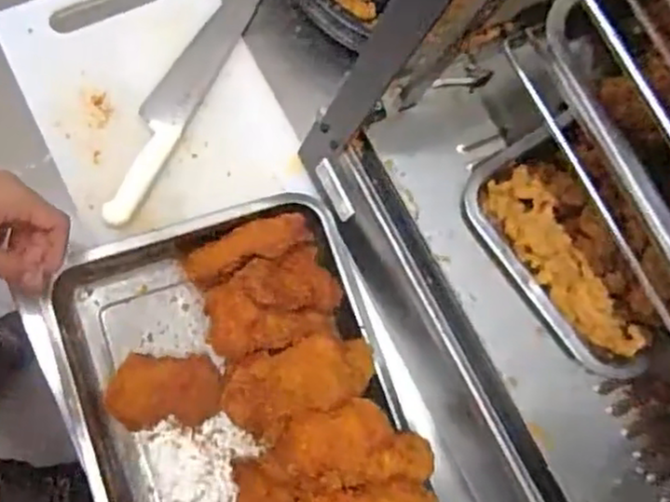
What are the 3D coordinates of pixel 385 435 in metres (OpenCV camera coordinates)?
(0.039, 0.159, 0.618)

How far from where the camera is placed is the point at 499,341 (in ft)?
2.08

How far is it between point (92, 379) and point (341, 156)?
31.1 cm

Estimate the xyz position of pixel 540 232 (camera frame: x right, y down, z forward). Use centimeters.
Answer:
(17.1, -1.7, 63.3)

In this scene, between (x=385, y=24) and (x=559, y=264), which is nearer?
(x=559, y=264)

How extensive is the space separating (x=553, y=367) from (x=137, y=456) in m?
0.38

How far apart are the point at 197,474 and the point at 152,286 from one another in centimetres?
18.4

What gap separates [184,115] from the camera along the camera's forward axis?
724mm

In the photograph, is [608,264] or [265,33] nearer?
[608,264]

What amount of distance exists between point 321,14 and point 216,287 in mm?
353

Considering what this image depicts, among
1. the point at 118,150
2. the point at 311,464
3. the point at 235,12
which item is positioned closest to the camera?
the point at 311,464

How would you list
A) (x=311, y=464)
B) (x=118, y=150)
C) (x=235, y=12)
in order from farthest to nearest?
(x=235, y=12), (x=118, y=150), (x=311, y=464)

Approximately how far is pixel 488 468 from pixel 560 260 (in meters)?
0.24

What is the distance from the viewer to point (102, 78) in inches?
28.02

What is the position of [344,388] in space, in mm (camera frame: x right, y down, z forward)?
(4, 119, 613)

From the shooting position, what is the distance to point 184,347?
0.66 m

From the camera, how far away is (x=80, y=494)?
51.42 inches

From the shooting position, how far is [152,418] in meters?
0.63

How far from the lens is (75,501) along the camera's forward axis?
130.2cm

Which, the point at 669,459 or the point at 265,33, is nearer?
the point at 669,459

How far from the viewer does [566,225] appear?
2.101 ft

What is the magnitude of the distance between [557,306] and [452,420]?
0.18 meters

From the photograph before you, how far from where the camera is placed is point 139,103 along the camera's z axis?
71.8 cm
